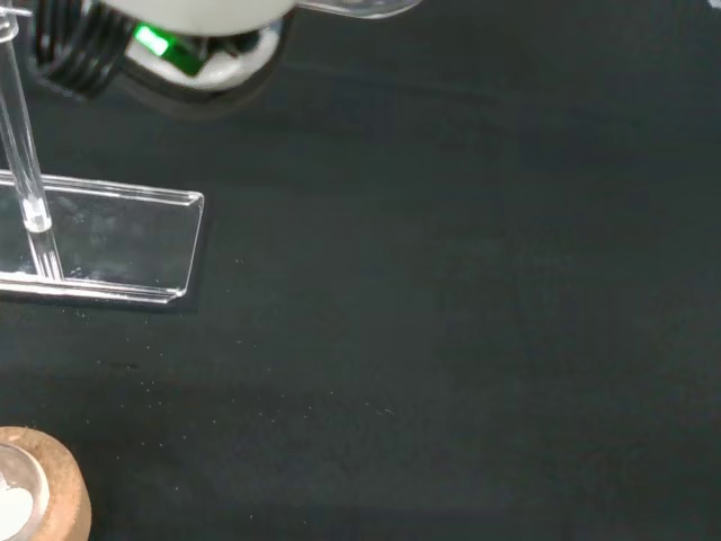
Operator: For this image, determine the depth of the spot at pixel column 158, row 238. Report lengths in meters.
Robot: Roughly 0.478 m.
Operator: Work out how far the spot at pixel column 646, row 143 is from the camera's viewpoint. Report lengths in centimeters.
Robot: Roughly 64.9 cm.
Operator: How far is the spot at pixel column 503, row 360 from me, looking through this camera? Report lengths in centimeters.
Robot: Roughly 45.3 cm.
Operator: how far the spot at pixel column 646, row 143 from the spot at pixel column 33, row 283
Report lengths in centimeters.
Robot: Roughly 53.2 cm.
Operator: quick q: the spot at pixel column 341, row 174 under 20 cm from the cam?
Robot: No.
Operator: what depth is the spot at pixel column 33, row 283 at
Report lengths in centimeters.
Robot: Roughly 43.6 cm.
